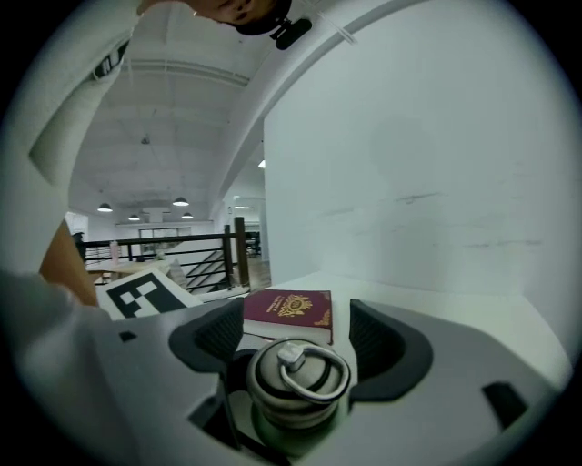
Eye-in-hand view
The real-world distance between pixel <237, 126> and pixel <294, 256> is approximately 2.25 m.
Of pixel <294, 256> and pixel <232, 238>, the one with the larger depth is pixel <232, 238>.
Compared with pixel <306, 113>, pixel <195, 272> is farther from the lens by 1.45 m.
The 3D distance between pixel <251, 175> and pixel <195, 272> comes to 3.42 m.
